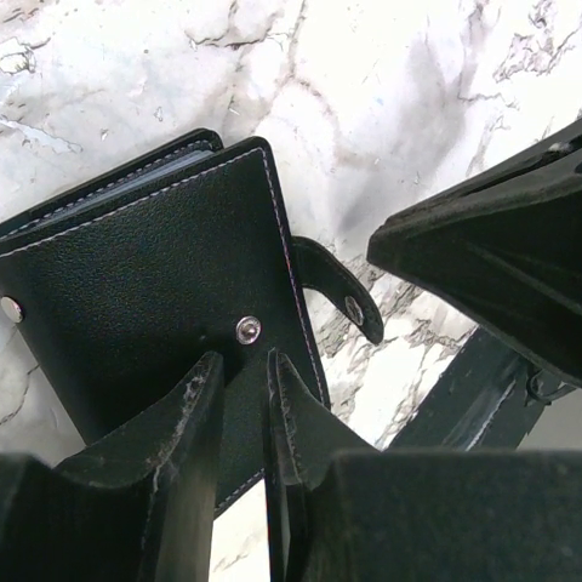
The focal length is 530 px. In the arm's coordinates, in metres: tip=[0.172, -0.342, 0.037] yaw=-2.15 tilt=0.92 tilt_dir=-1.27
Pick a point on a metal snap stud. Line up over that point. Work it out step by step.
Metal snap stud: pixel (249, 326)
Where the gripper would land: (197, 343)
Offset right in the image ≈ 0.006 m
Offset up in the image ≈ 0.009 m
Image right, in the arm's axes = (cos(yaw), sin(yaw)) = (cos(-2.15), sin(-2.15)) = (-0.547, -0.837)
Image up, in the arm's axes = (-sin(yaw), cos(yaw)) = (0.837, -0.547)
Move = offset right · image right + offset up · image up = 0.006 · (-0.547, -0.837) + 0.009 · (0.837, -0.547) = (0.004, -0.010) m
Target = tip + move = (0.172, -0.342) + (0.004, -0.010) = (0.176, -0.352) m
Length of the move = √(0.004² + (-0.010)²) = 0.011 m
Already lined up (within 0.02 m)? 0.011 < 0.02, so yes
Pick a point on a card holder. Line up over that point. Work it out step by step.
Card holder: pixel (149, 272)
Where the gripper would land: (197, 343)
Offset right in the image ≈ -0.024 m
Offset up in the image ≈ 0.028 m
Image right, in the arm's axes = (cos(yaw), sin(yaw)) = (cos(-2.15), sin(-2.15)) = (-0.547, -0.837)
Image up, in the arm's axes = (-sin(yaw), cos(yaw)) = (0.837, -0.547)
Move = offset right · image right + offset up · image up = -0.024 · (-0.547, -0.837) + 0.028 · (0.837, -0.547) = (0.037, 0.005) m
Target = tip + move = (0.172, -0.342) + (0.037, 0.005) = (0.209, -0.337) m
Length of the move = √(0.037² + 0.005²) = 0.037 m
Already lined up (within 0.02 m)? 0.037 ≥ 0.02, so no
